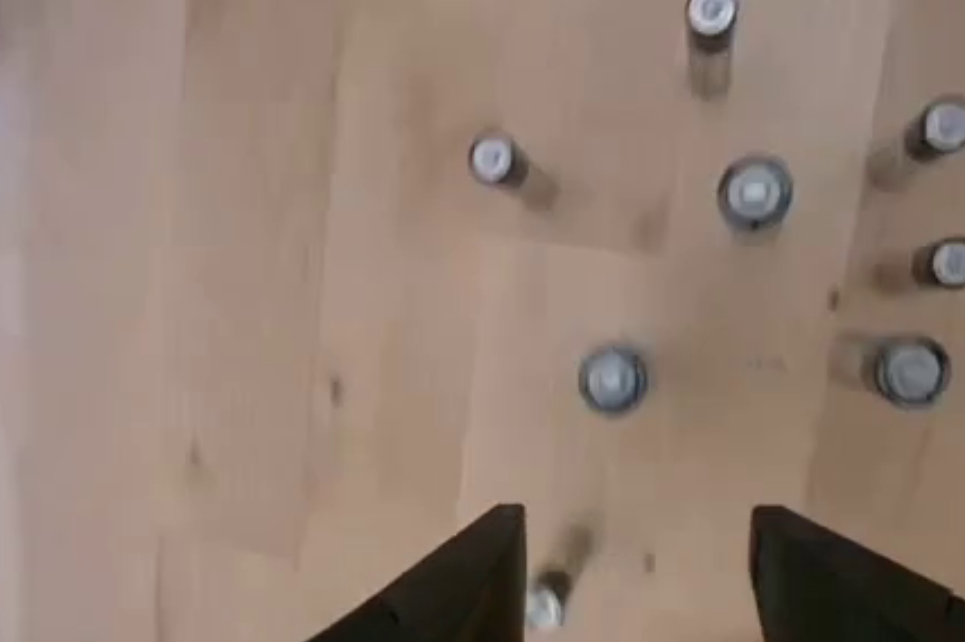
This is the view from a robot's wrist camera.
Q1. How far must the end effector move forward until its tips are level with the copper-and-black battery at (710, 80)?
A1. I'd say 10.0 centimeters.

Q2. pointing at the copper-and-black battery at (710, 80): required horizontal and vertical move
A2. You'd go 1.9 centimeters to the right and 7.0 centimeters up.

